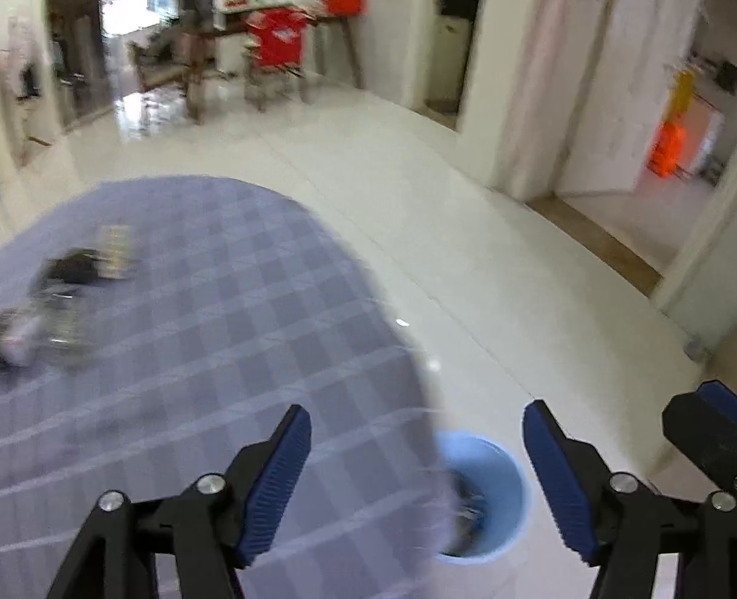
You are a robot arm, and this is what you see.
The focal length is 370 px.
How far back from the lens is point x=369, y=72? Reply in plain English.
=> Depth: 2.68 m.
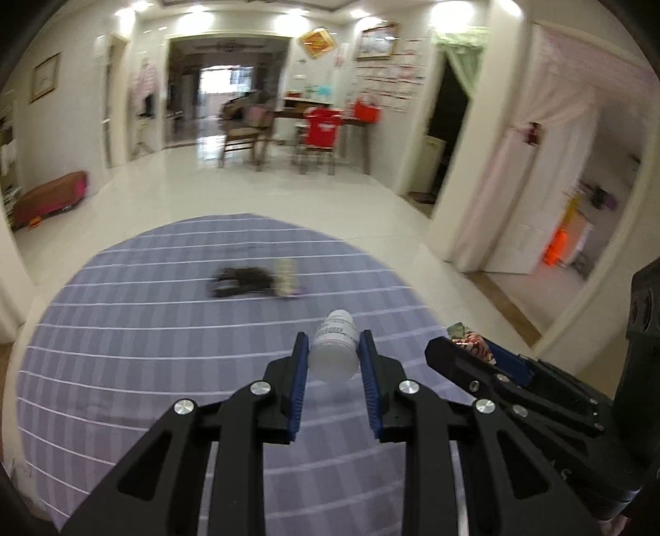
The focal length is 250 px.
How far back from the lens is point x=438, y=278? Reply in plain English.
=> Depth: 1.61 m.
